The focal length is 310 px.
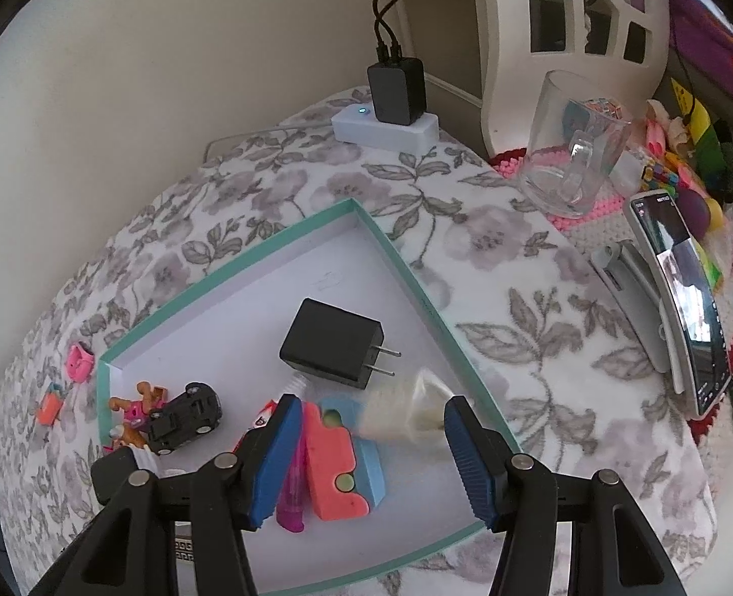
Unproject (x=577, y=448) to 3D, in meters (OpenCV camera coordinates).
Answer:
(0.128, 0.088, 0.139)

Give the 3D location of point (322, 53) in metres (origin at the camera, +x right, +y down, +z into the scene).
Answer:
(-0.069, -0.382, 0.372)

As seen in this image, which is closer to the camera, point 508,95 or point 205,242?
point 508,95

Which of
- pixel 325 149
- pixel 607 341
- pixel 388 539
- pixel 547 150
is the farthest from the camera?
pixel 325 149

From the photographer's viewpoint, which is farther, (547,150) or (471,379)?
(547,150)

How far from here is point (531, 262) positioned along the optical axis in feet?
0.678

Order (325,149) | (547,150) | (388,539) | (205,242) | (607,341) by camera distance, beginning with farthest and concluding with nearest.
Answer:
(325,149) → (205,242) → (547,150) → (607,341) → (388,539)

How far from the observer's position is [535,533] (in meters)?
0.043

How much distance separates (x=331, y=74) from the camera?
40.3 cm

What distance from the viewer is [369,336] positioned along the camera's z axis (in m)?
0.175

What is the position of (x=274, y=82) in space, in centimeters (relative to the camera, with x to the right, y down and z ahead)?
(-14.0, -33.3, 38.0)

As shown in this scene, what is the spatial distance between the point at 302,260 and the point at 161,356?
0.159m

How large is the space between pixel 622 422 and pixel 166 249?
1.510 ft

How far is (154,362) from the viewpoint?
0.235 meters

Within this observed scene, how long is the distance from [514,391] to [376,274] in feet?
0.410

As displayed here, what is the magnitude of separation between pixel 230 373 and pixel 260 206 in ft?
0.580

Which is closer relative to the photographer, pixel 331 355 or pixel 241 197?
pixel 331 355

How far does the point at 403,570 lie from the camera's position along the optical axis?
0.127 metres

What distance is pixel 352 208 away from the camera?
0.777 ft

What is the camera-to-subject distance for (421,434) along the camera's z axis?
120 mm

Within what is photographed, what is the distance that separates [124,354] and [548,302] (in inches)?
14.49

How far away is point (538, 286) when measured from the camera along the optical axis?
197mm

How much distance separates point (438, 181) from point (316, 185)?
0.393 ft
